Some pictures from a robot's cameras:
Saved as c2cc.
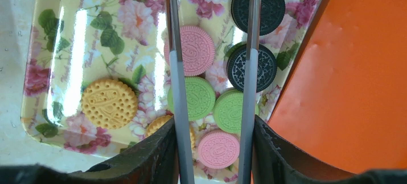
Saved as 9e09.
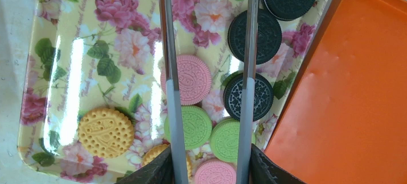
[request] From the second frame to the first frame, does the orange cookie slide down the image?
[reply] no
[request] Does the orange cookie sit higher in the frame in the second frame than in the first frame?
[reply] no
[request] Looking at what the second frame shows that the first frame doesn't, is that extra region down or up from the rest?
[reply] up
